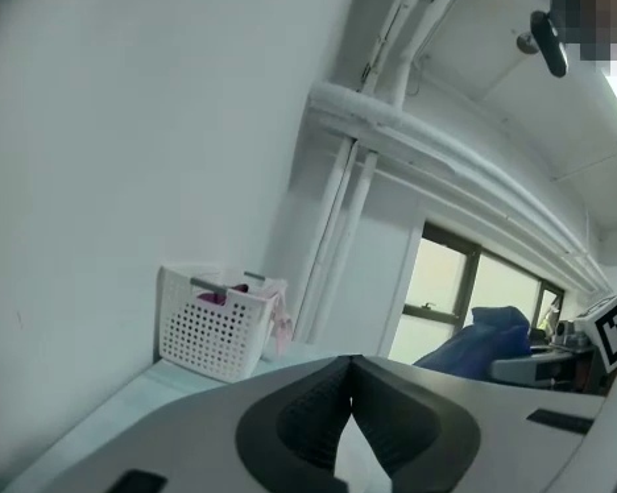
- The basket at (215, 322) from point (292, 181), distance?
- Roughly 128 cm.
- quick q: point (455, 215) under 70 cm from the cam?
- No.
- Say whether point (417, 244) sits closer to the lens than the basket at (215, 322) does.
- No.
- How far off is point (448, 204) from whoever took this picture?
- Roughly 152 cm.
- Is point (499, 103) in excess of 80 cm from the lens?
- Yes.
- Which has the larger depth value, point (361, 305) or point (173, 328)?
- Point (361, 305).
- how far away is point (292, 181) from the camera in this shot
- Roughly 150 cm.
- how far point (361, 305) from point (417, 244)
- Roughly 69 cm.
